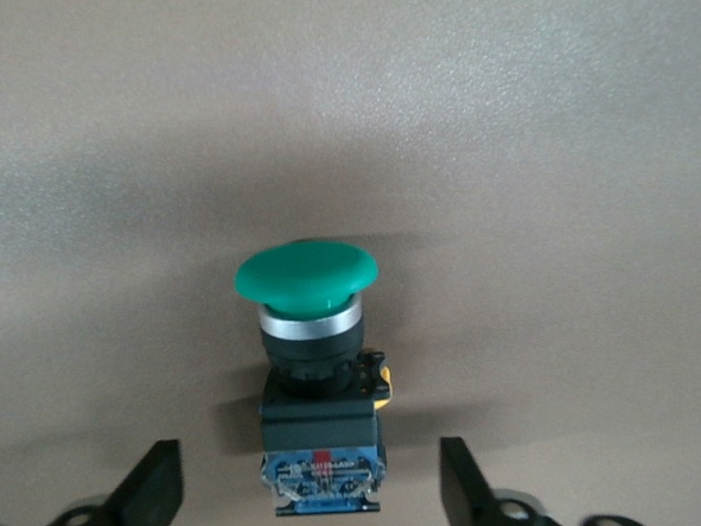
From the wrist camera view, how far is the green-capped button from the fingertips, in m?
Approximately 0.075 meters.

